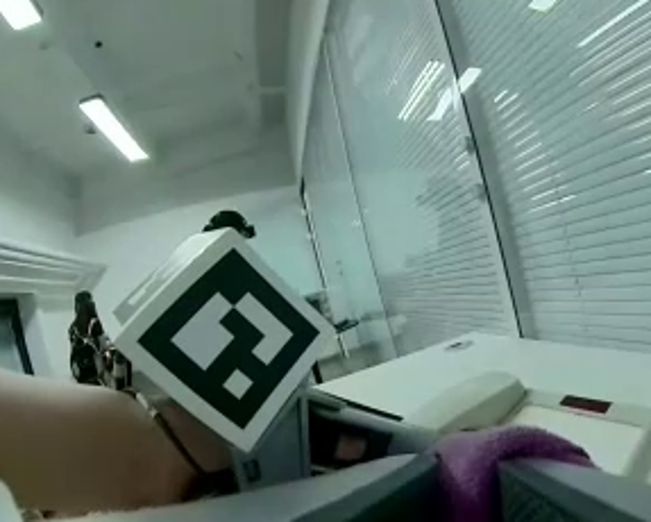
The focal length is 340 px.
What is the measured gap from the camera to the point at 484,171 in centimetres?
64.8

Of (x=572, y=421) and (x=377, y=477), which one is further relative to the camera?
(x=572, y=421)

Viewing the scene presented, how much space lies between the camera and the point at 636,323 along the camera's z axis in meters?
0.348

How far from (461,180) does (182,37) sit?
3.453 m

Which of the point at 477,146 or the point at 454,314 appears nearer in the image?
the point at 477,146

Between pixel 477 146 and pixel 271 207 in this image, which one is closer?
pixel 477 146

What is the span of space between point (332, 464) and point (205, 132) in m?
5.331

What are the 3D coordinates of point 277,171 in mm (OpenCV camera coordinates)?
(-675, -1209, 4866)

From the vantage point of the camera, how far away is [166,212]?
476.8 centimetres

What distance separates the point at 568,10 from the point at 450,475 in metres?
0.611

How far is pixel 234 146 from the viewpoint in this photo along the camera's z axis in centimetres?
486.7

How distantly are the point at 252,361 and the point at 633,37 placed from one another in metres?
0.531

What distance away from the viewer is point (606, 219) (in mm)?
379

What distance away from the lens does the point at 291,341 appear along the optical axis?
0.149 meters

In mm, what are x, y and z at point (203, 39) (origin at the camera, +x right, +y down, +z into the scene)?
(-1293, -2068, 3178)

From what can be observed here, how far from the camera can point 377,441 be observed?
0.540 feet

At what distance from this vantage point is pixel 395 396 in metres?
0.541

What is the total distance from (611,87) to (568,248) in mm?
270

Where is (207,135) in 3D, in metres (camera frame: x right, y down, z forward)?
(-1.677, -1.698, 4.866)

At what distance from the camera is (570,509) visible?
4.9cm

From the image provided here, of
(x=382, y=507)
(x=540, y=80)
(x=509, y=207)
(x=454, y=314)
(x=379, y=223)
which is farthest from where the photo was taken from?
(x=379, y=223)

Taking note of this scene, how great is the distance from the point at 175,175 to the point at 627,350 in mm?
5250

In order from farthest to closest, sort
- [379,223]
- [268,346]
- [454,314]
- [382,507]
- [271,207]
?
1. [271,207]
2. [379,223]
3. [454,314]
4. [268,346]
5. [382,507]
